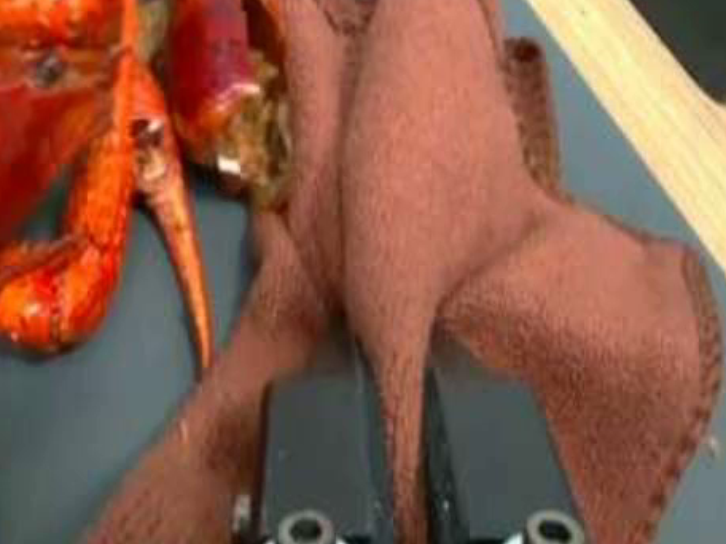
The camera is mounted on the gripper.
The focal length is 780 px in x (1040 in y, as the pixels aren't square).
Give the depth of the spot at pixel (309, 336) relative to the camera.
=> 14.8 centimetres.
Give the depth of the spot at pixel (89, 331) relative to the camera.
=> 14.6 centimetres.
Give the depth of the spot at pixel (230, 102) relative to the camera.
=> 17.4 centimetres.
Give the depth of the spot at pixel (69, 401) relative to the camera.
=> 14.1 centimetres.
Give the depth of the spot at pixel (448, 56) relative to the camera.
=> 17.1 centimetres.
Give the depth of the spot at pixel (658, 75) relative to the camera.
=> 40.7 centimetres.
